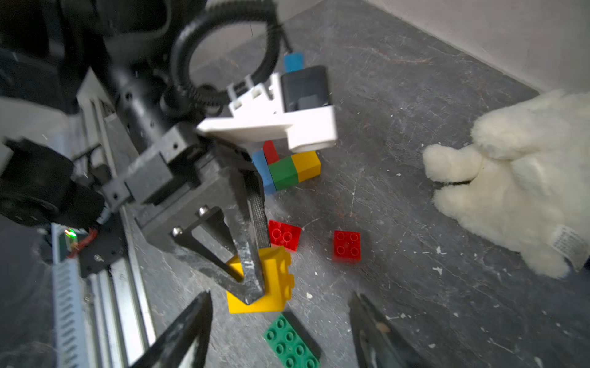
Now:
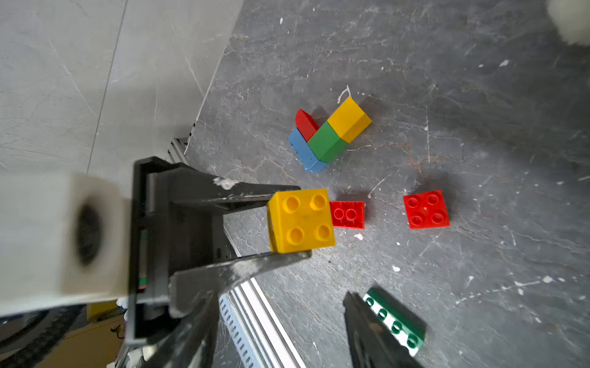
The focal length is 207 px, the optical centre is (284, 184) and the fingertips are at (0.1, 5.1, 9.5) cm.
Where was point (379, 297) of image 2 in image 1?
[289, 321]
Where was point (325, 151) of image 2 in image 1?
[281, 179]
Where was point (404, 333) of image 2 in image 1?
[305, 355]
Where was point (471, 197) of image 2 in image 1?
[371, 249]
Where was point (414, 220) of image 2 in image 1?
[339, 249]
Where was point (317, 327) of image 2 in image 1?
[211, 355]
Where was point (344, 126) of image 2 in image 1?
[302, 166]
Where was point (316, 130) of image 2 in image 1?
[278, 159]
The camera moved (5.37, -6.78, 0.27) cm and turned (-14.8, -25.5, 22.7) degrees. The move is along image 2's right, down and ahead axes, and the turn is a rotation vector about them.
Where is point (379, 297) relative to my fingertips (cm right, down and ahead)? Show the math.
Same point in image 1: (289, 321)
Lens distortion: small
Without the rotation = (289, 321) rotated by (14.8, 25.5, -22.7) degrees = (427, 239)
Shift in y = 239 - 297 = -58 px
Pixels from centre = 239 - 184 = 55 px
Depth = (focal length * move down - pixels from centre * move ahead) / shift = (207 * (-6.78) - 55 * 0.27) / (-58) = (-1403.46 - 14.85) / (-58) = -1418.31 / (-58) = 24.5 cm
Right of the camera: about 11.3 cm
Down from the camera: about 12.6 cm
Offset = (right, down, depth) - fingertips = (11.3, 12.6, 24.5) - (0.1, 5.1, 9.5) = (11.2, 7.5, 15.0) cm
Would the fingertips close on that exact spot? no
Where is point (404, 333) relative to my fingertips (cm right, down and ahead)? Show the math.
Same point in image 1: (305, 355)
Lens distortion: small
Without the rotation = (305, 355) rotated by (14.8, 25.5, -22.7) degrees = (458, 266)
Shift in y = 266 - 333 = -67 px
Pixels from centre = 266 - 184 = 82 px
Depth = (focal length * move down - pixels from centre * move ahead) / shift = (207 * (-6.78) - 82 * 0.27) / (-67) = (-1403.46 - 22.14) / (-67) = -1425.6 / (-67) = 21.3 cm
Right of the camera: about 12.5 cm
Down from the camera: about 14.4 cm
Offset = (right, down, depth) - fingertips = (12.5, 14.4, 21.3) - (0.1, 5.1, 9.5) = (12.4, 9.3, 11.8) cm
Would the fingertips close on that exact spot? no
